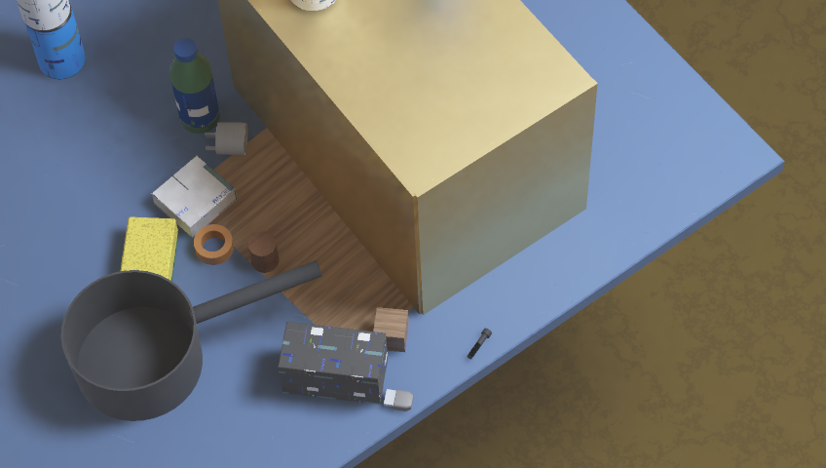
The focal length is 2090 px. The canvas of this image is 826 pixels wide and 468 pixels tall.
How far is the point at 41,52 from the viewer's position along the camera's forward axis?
112.99 inches

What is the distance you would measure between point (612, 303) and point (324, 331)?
116.1cm

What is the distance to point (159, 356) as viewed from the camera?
106.48 inches

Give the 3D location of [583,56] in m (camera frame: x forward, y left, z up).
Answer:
(2.922, -0.239, 0.248)

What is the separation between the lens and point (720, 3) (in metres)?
4.012

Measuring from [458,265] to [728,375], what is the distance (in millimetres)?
1082

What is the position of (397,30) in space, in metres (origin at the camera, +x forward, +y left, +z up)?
(2.584, 0.019, 0.251)

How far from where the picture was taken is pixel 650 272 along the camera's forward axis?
3728 millimetres

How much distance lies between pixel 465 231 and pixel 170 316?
414 millimetres

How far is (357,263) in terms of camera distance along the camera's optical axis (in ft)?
9.082

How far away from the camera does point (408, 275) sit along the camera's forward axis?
267.0cm

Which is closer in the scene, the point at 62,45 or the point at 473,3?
the point at 473,3

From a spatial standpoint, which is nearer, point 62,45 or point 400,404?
point 400,404

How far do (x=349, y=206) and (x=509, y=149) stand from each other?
298 mm

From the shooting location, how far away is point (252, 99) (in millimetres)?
2861

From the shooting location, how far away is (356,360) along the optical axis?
2614 mm

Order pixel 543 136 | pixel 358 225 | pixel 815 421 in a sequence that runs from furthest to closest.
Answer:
pixel 815 421 > pixel 358 225 > pixel 543 136
